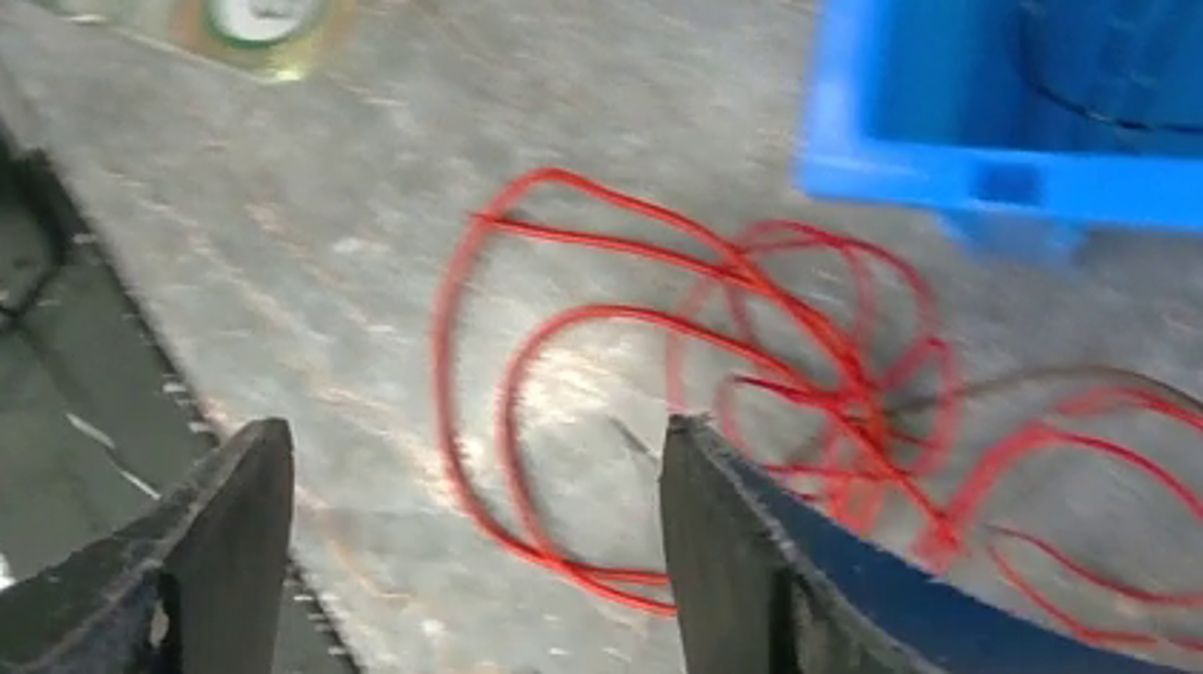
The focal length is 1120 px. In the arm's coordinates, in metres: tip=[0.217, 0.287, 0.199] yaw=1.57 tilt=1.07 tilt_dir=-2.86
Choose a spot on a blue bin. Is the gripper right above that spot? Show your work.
Blue bin: at (1118, 4)
Spot straight below the gripper: (777, 442)
Gap right in the picture ≈ 0.091 m
Gap up in the picture ≈ 0.107 m
Picture right, in the arm's axes = (cos(yaw), sin(yaw)) = (cos(1.57), sin(1.57)) = (0.001, 1.000)
Picture up, in the arm's axes = (-sin(yaw), cos(yaw)) = (-1.000, 0.001)
Move = gap right × picture right + gap up × picture up = 0.091 × (0.001, 1.000) + 0.107 × (-1.000, 0.001) = (-0.107, 0.091) m
Target = tip + move = (0.217, 0.287) + (-0.107, 0.091) = (0.110, 0.378) m
Length of the move = √((-0.107)² + 0.091²) = 0.140 m
Lined up (within 0.02 m)? 0.140 ≥ 0.02, so no
